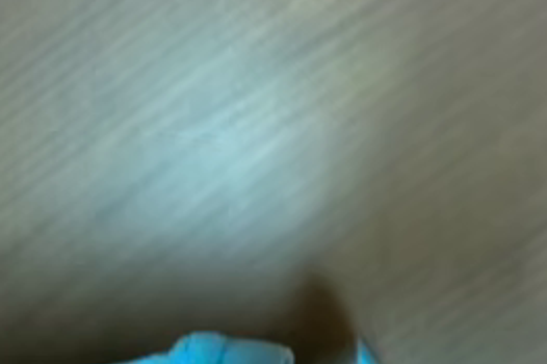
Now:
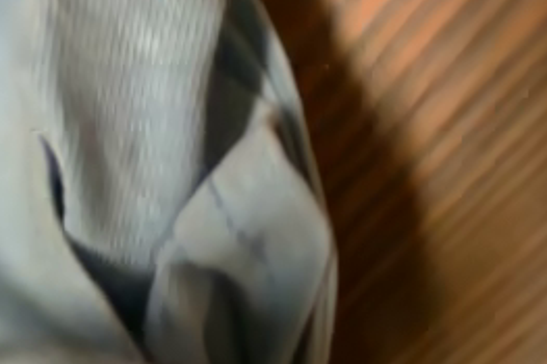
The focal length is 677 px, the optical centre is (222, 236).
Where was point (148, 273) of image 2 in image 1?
out of view
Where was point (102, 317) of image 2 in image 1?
out of view
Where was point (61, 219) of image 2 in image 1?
out of view
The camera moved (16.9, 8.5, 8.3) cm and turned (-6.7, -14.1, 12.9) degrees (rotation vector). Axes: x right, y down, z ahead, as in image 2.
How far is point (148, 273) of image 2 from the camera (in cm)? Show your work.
Match in image 1: out of view, so can't triangulate
Depth by eye ≈ 11.4 cm
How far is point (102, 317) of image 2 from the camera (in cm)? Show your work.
Match in image 1: out of view, so can't triangulate
Depth by eye ≈ 12.1 cm
